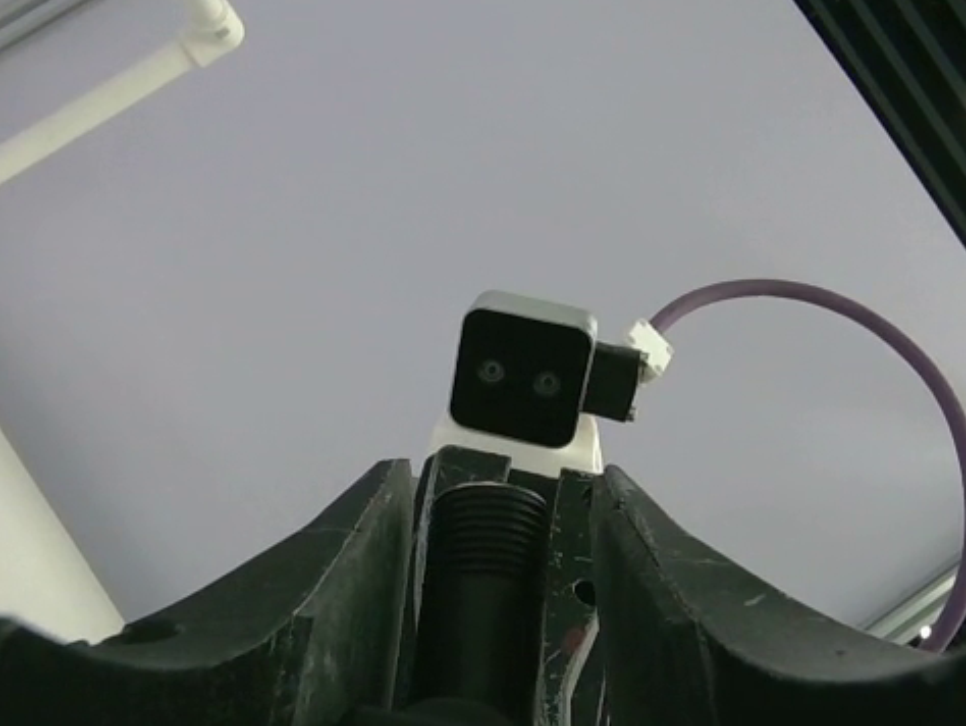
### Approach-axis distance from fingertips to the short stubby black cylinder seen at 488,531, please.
1.7 centimeters from the fingertips.

